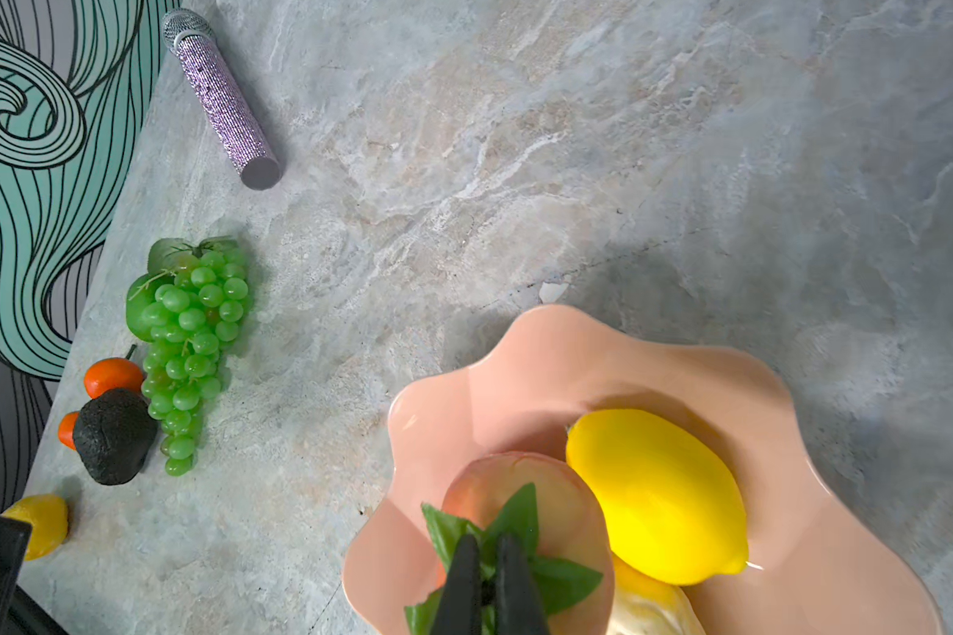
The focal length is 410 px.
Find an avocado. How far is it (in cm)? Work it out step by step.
Position in the image: (113, 435)
Edges: (96, 398), (135, 474)
Span in the image = √((135 - 96)² + (474 - 398)²) = 85 px
Real span ≈ 7.5 cm
Distance = focal length × real span / span in the image = 410 × 7.5 / 85 = 36.2 cm
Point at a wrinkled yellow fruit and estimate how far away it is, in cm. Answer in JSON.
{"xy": [662, 485], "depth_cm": 17.6}
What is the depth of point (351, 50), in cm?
39.7
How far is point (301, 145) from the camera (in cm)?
39.9
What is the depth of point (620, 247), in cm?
27.2
